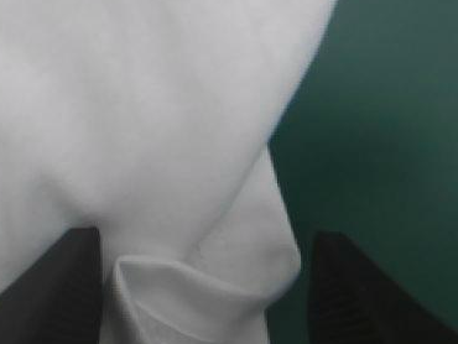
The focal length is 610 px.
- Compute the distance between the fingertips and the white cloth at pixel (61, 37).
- Roughly 5.7 cm
